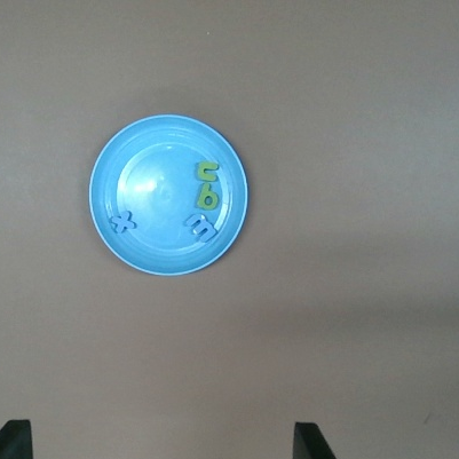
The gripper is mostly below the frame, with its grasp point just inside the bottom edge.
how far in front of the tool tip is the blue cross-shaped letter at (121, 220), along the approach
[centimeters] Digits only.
42.3
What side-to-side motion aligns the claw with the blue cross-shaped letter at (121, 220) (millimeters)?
left: 79
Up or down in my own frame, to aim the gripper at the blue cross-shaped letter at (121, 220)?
up
